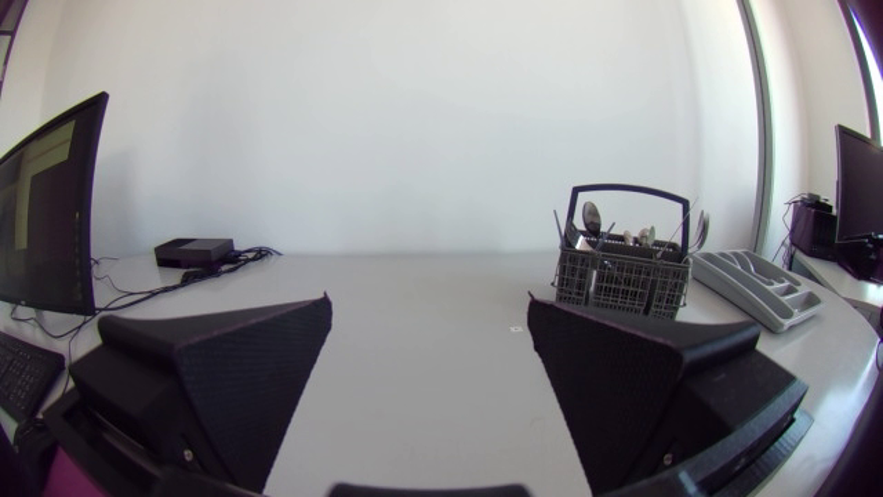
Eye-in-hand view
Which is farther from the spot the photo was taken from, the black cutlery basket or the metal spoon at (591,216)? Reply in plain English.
That's the metal spoon.
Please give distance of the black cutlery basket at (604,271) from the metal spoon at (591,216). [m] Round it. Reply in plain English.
About 0.19 metres.
